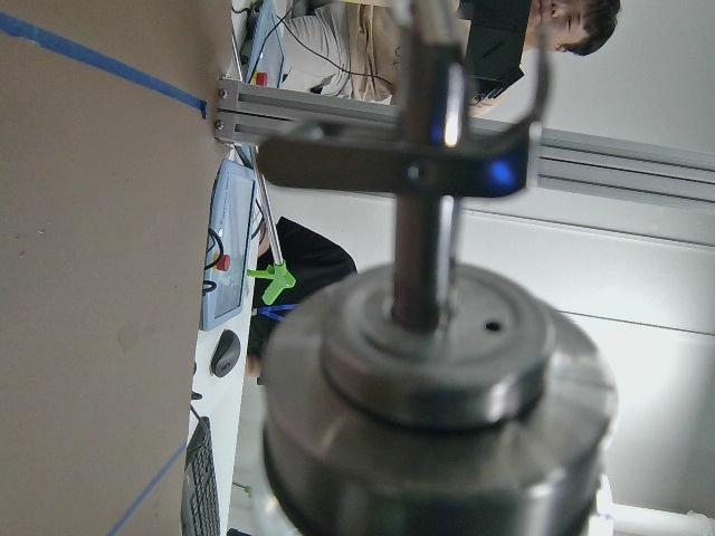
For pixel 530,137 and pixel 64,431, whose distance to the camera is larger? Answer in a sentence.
Of the pair pixel 530,137 and pixel 64,431, the one farther out is pixel 64,431.

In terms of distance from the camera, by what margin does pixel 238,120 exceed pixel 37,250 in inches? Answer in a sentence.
The range offset of pixel 238,120 beyond pixel 37,250 is 9.6 inches.

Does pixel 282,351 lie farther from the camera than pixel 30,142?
No.

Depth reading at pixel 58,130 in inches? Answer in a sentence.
Pixel 58,130 is at a depth of 12.2 inches.

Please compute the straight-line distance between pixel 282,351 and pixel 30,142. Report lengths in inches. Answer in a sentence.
The direct distance between pixel 282,351 and pixel 30,142 works out to 9.2 inches.

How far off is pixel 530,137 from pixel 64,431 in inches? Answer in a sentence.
Pixel 530,137 lies at a distance from pixel 64,431 of about 14.9 inches.

